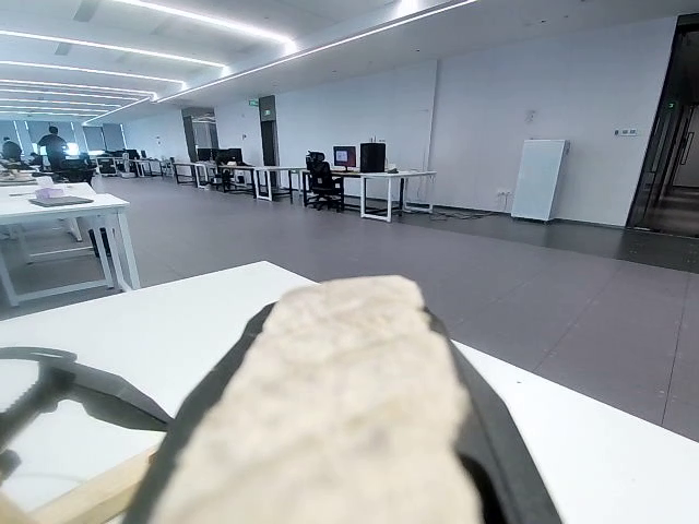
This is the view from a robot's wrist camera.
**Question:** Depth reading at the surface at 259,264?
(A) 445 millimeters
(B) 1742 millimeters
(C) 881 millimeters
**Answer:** C

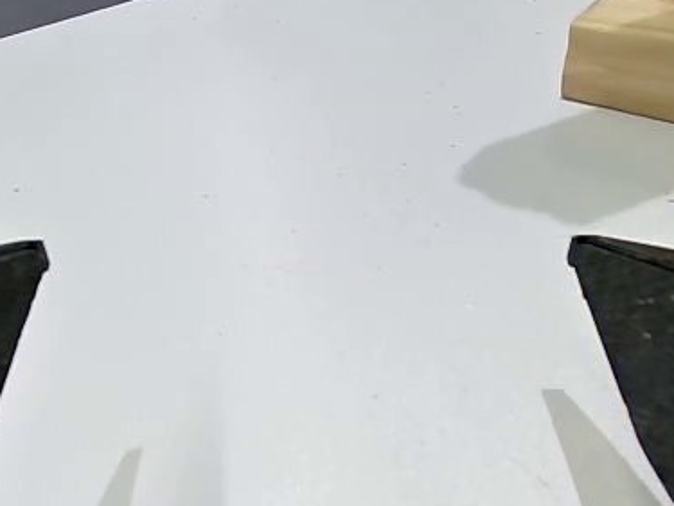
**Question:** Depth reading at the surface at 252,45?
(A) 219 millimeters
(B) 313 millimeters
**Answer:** B

